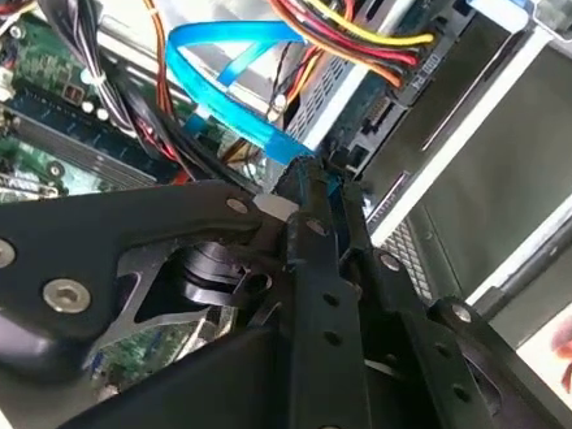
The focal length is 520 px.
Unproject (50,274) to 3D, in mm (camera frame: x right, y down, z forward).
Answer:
(-33, 8, 71)

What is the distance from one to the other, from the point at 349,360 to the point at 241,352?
1.7 cm

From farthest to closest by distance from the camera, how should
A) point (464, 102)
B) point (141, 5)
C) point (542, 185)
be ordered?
1. point (141, 5)
2. point (542, 185)
3. point (464, 102)

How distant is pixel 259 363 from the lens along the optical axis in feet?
0.259

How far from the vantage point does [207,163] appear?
10.03 inches

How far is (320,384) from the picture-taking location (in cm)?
7.1

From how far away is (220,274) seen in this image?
10.9 centimetres

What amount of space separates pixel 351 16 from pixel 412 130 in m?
0.065

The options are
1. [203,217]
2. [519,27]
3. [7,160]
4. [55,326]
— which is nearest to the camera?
[55,326]

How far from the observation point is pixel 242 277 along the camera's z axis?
108mm

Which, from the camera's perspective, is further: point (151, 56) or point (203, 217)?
point (151, 56)

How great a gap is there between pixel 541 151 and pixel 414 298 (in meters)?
0.138

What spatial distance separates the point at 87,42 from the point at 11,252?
17.5 centimetres

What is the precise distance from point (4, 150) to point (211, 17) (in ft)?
0.501

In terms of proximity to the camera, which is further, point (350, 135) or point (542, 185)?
point (542, 185)

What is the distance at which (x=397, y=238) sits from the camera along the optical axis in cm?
26.9

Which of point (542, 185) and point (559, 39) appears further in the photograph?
point (542, 185)

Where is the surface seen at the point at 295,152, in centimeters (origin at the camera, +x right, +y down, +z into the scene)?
(0.3, -2.0, 17.1)

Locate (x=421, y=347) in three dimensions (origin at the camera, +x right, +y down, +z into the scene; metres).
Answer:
(0.024, 0.023, 0.090)

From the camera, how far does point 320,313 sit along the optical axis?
0.280ft

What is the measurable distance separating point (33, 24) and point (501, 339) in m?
0.285

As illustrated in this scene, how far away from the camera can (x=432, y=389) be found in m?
0.081

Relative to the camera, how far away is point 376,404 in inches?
3.22
